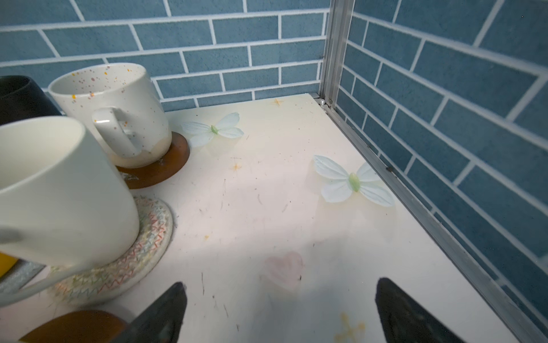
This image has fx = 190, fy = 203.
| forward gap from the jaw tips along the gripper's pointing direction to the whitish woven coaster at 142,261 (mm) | 67 |
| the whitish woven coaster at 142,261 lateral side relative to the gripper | left |
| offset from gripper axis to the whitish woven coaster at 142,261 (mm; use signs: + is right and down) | -125, 56 |
